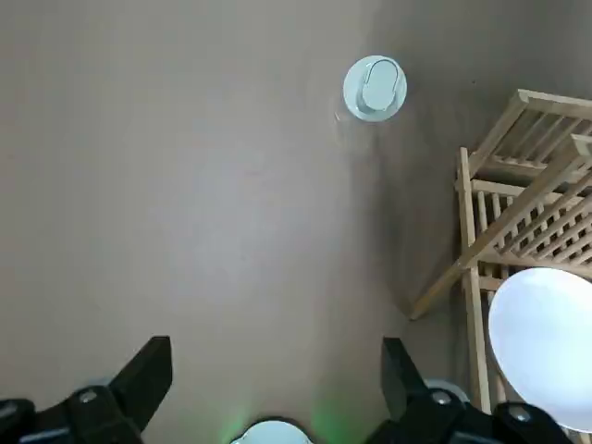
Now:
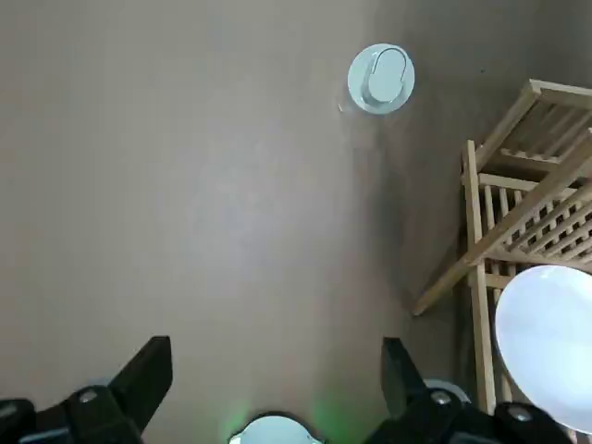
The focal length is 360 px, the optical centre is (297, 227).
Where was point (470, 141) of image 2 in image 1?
[463, 149]
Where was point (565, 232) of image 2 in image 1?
[556, 234]
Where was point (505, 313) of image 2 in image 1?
[498, 315]
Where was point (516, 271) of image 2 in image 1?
[509, 274]
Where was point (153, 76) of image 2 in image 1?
[154, 86]
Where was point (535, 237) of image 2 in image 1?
[526, 239]
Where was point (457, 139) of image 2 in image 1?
[450, 145]
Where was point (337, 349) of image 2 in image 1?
[335, 353]
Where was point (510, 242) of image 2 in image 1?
[502, 245]
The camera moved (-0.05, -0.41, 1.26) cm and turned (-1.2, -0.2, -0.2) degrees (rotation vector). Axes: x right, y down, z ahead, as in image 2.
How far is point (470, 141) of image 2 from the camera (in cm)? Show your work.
Match in image 1: (463, 149)
Lens distortion: small
With the camera's turn undone = (463, 149) rotated by (1.2, 0.2, 0.2) degrees = (466, 142)
Parallax in x = 466 − 470 = -4 px, too small to triangulate
Depth by eye ≈ 54.1 cm
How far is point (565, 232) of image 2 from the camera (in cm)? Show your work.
Match in image 1: (556, 234)
Lens distortion: small
With the camera's turn undone = (556, 234) rotated by (1.2, 0.2, 0.2) degrees = (558, 227)
Parallax in x = 558 − 565 = -7 px, too small to triangulate
Depth by eye ≈ 44.7 cm
